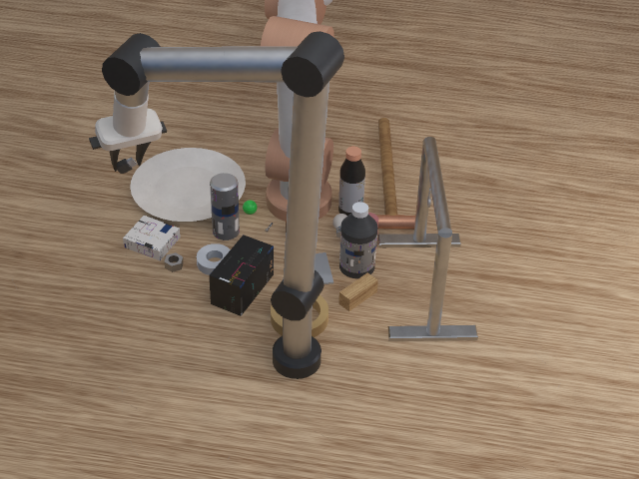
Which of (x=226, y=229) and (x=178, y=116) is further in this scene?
(x=178, y=116)

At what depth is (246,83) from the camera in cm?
272.9

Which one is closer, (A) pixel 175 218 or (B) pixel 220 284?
(B) pixel 220 284

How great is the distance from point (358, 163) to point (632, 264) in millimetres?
563

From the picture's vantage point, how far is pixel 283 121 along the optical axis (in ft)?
7.364

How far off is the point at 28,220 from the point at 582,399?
1.119m

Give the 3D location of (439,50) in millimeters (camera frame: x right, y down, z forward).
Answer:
(285, -448, 2843)

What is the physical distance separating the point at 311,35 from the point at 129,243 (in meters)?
0.777

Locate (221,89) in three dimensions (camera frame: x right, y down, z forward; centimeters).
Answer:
(-22.2, -33.9, 271.0)

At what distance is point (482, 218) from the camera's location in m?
2.406

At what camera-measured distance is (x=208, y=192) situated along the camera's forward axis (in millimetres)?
2441

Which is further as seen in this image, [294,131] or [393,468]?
[393,468]

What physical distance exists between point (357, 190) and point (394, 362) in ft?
1.297

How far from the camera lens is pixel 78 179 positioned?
2469 mm

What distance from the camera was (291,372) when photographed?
207.1 centimetres

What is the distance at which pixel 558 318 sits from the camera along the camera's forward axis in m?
2.205

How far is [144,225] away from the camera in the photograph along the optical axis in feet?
7.646
